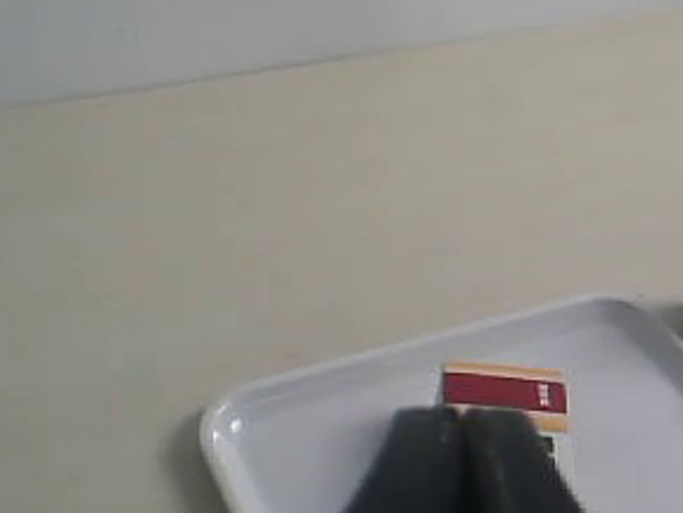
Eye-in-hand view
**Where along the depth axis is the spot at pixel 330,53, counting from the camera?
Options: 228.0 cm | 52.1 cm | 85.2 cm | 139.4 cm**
85.2 cm

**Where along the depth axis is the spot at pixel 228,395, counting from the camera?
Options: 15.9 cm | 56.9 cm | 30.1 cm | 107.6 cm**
56.9 cm

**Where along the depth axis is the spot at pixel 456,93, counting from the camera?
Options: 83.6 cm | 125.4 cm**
83.6 cm

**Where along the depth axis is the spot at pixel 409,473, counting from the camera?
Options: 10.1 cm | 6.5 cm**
10.1 cm

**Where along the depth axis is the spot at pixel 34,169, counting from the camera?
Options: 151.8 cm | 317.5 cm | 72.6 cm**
72.6 cm

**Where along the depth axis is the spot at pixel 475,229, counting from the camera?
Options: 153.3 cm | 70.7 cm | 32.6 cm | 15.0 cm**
70.7 cm

